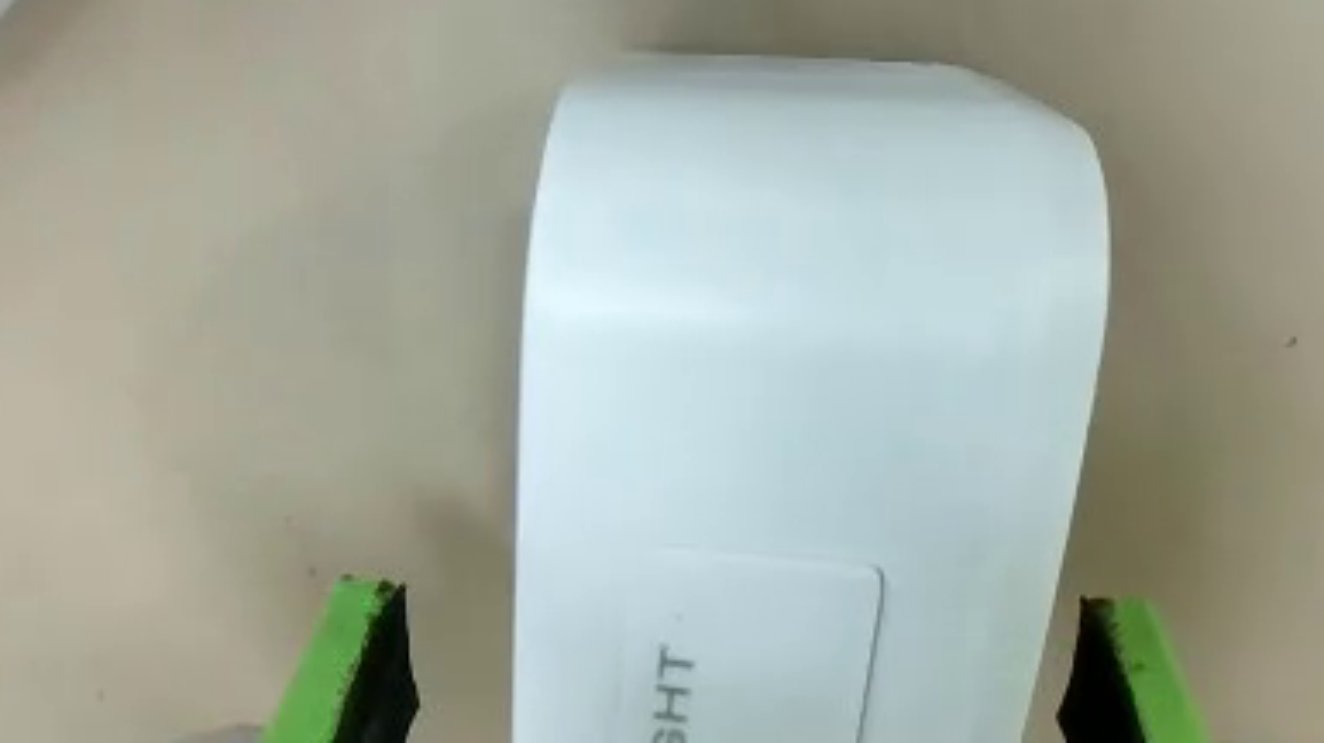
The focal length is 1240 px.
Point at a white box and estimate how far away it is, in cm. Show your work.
Location: (802, 386)
Edges: (517, 529), (1064, 548)
Span in pixels = sqrt((1064 - 517)^2 + (548 - 529)^2) = 547 px
True span: about 4.7 cm
Distance from the camera = focal length * true span / span in pixels = 1240 * 4.7 / 547 = 10.7 cm
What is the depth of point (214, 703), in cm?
19.0
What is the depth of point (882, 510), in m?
0.100
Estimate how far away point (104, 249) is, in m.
0.173
